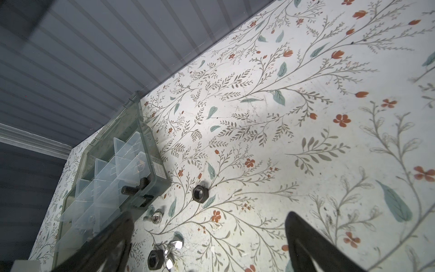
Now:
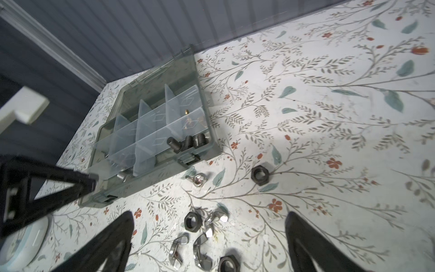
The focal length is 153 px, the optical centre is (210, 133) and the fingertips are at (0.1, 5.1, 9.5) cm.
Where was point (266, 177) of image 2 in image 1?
[205, 194]
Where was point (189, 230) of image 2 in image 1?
[153, 269]
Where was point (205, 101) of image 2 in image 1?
[150, 141]
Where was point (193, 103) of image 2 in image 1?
[140, 147]
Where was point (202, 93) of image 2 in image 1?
[144, 137]
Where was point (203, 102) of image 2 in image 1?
[145, 145]
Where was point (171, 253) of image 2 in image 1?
out of view
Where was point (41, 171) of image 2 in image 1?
out of view
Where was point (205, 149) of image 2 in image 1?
[151, 187]
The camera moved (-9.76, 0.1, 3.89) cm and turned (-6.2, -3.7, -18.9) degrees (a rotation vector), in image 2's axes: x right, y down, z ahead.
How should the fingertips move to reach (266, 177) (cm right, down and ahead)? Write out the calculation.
Match in image 1: (205, 194)
Lens distortion: small
Without the rotation = (205, 194) rotated by (6.2, 3.7, 18.9) degrees = (199, 173)
Shift in x = 199 - 266 = -67 px
Pixels from centre = 199 - 210 = -11 px
Depth = (focal length * move right - pixels from centre * move ahead) / shift = (153 * (-9.76) - (-11) * 3.89) / (-67) = (-1493.28 - (-42.79)) / (-67) = -1450.49 / (-67) = 21.6 cm
Right of the camera ~ 8.0 cm
Down from the camera ~ 5.9 cm
From the fingertips = (right, down, depth) - fingertips = (8.0, 5.9, 21.6) - (0.1, 5.1, 9.5) = (7.9, 0.8, 12.1) cm
Between the fingers? no
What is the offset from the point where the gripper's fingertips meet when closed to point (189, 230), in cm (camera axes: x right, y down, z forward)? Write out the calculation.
Match in image 1: (153, 269)
Lens distortion: small
Without the rotation = (153, 269) rotated by (6.2, 3.7, 18.9) degrees = (134, 218)
Shift in x = 134 - 189 = -55 px
Pixels from centre = 134 - 210 = -76 px
Depth = (focal length * move right - pixels from centre * move ahead) / shift = (153 * (-9.76) - (-76) * 3.89) / (-55) = (-1493.28 - (-295.64)) / (-55) = -1197.64 / (-55) = 21.8 cm
Right of the camera ~ -2.9 cm
Down from the camera ~ 13.0 cm
From the fingertips = (right, down, depth) - fingertips = (-2.9, 13.0, 21.8) - (0.1, 5.1, 9.5) = (-3.0, 7.9, 12.3) cm
Between the fingers? no
